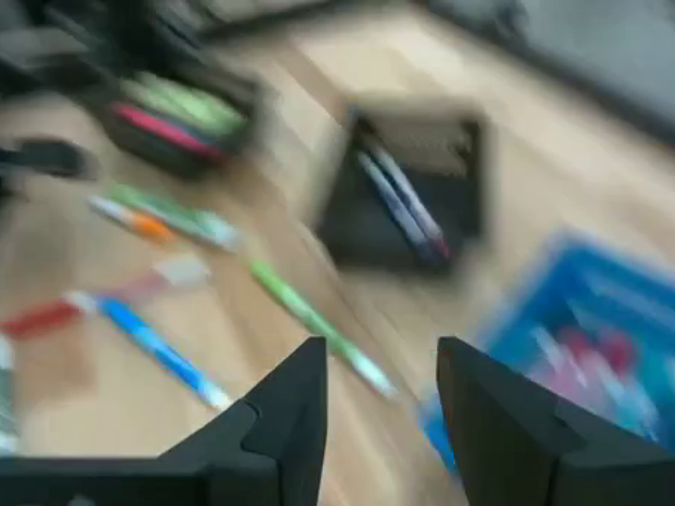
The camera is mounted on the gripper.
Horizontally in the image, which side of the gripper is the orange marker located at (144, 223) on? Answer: left
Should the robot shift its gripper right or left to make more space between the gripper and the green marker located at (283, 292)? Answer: right
